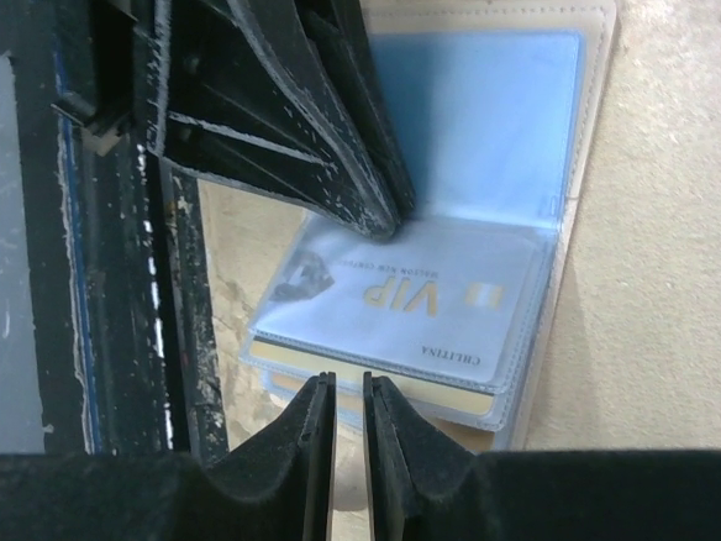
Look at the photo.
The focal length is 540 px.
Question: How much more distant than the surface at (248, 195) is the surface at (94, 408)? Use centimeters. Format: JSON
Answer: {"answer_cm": 5.4}

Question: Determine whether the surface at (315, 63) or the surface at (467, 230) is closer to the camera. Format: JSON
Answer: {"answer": "surface at (315, 63)"}

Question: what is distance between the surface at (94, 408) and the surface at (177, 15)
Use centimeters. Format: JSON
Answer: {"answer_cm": 23.9}

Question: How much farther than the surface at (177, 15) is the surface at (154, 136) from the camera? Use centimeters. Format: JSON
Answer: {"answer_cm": 3.3}

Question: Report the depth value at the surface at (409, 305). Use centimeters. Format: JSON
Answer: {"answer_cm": 17.1}

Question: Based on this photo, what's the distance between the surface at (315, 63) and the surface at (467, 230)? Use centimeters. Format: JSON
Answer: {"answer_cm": 7.4}

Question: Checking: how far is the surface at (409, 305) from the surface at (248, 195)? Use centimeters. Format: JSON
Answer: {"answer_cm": 10.4}

